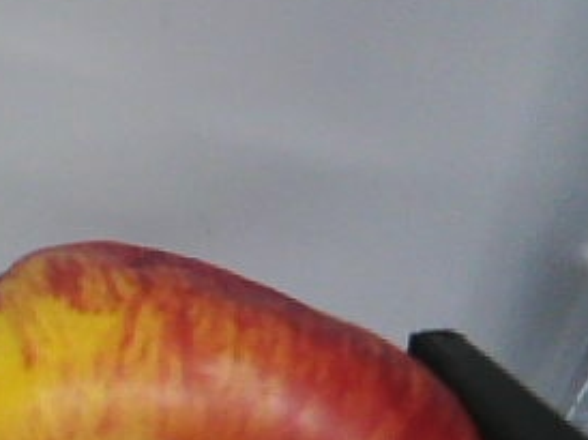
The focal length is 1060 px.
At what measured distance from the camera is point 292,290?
198mm

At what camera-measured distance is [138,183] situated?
184 mm

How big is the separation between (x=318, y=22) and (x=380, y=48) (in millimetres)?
11

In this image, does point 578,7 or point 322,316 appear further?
point 578,7

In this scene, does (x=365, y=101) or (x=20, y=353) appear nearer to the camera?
(x=20, y=353)

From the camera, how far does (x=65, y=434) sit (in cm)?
8.7

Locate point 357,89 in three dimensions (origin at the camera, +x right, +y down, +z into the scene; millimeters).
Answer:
(10, -22, 179)

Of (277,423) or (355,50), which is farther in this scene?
(355,50)

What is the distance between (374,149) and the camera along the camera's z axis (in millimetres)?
185

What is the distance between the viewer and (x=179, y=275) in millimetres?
100

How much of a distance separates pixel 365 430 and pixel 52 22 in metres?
0.108

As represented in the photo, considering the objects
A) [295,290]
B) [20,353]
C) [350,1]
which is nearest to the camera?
[20,353]

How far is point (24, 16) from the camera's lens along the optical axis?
0.547 ft

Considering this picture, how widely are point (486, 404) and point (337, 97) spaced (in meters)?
0.082

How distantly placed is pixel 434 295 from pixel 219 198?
44 millimetres

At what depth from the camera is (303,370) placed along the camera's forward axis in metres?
0.083

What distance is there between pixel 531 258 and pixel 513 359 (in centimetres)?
2.2

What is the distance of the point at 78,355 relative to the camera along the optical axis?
0.300ft

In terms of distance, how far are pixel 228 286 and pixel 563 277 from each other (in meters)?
0.112

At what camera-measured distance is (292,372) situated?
0.082m

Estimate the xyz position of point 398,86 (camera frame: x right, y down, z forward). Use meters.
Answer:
(0.017, -0.022, 0.179)

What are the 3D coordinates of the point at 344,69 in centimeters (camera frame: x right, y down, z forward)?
(0.8, -2.5, 17.7)

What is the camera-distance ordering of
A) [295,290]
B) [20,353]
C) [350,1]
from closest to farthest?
[20,353] → [350,1] → [295,290]
